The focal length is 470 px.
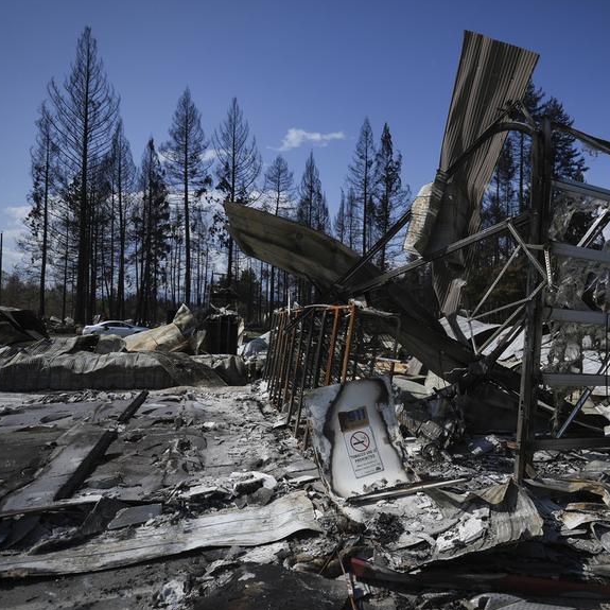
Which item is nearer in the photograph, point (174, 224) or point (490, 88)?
point (490, 88)

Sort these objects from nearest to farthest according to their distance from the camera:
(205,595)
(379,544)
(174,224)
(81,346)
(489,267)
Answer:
(205,595)
(379,544)
(81,346)
(489,267)
(174,224)

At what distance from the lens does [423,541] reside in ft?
10.5

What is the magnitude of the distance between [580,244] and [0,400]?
10.7 metres

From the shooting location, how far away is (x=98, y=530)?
11.8 ft

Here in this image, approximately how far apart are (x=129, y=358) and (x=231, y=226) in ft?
20.9

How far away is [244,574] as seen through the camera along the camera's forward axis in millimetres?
2874

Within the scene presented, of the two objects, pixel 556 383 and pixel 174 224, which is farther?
pixel 174 224

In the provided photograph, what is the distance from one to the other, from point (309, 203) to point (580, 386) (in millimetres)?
37909

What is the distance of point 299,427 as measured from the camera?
674 centimetres

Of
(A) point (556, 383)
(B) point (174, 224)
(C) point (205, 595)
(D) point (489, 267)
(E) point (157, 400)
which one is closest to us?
(C) point (205, 595)

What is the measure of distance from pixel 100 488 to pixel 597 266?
5131mm

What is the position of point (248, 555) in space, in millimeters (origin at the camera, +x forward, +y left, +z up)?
(3193, 387, -1727)

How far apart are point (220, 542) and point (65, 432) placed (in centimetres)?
459

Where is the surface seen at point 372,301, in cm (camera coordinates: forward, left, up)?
(665, -97, 4)

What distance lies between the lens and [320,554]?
3.12 meters

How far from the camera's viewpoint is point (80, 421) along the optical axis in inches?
303

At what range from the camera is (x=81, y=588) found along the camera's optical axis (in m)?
2.88

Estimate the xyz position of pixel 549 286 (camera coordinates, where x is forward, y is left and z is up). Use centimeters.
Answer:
(377, -198, 15)

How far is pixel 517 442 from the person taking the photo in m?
3.98

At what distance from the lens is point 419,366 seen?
10918mm

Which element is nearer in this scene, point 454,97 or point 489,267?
point 454,97

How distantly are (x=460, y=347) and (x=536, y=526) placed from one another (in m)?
3.25
